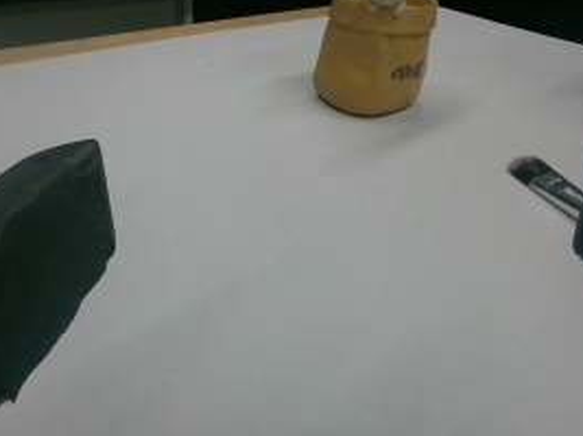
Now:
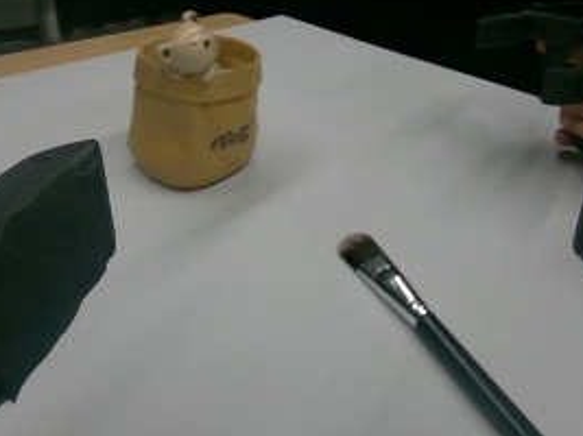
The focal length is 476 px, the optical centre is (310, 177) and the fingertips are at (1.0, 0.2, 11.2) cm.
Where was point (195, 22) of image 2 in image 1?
out of view
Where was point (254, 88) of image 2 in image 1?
[429, 30]
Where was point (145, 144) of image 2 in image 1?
[332, 75]
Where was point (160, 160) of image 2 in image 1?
[344, 88]
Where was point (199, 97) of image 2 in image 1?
[389, 28]
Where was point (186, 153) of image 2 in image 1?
[370, 80]
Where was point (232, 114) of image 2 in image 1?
[411, 49]
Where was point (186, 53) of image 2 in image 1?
out of view
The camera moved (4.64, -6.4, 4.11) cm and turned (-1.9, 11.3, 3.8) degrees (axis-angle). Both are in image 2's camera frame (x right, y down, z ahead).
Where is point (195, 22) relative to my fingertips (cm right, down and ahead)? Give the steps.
In image 1: out of view, so can't triangulate
Estimated depth: about 26.0 cm
Right of the camera = (x - centre x) * depth / focal length = (195 - 310) * 26.0 / 476 = -6.3 cm
Down from the camera = (y - centre y) * depth / focal length = (22 - 177) * 26.0 / 476 = -8.5 cm
From the fingertips = (right, down, depth) - fingertips = (-6.3, -8.5, 26.0) - (1.0, 0.2, 11.2) = (-7.3, -8.7, 14.8) cm
Would the fingertips close on that exact spot? no
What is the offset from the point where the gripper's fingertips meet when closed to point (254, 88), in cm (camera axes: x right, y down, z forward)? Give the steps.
In image 1: (429, 30)
Lens distortion: small
Corrected for the turn = (429, 30) rotated by (1.9, -11.3, -3.8) degrees = (323, 12)
Shift in y = 12 - 88 = -76 px
Pixels from centre = 12 - 177 = -165 px
Depth = (focal length * move down - pixels from centre * move ahead) / shift = (476 * (-6.4) - (-165) * 4.11) / (-76) = (-3046.4 - (-678.15)) / (-76) = -2368.25 / (-76) = 31.2 cm
Right of the camera = (x - centre x) * depth / focal length = (254 - 310) * 31.2 / 476 = -3.7 cm
Down from the camera = (y - centre y) * depth / focal length = (88 - 177) * 31.2 / 476 = -5.8 cm
From the fingertips = (right, down, depth) - fingertips = (-3.7, -5.8, 31.2) - (1.0, 0.2, 11.2) = (-4.7, -6.0, 20.0) cm
Would the fingertips close on that exact spot? no
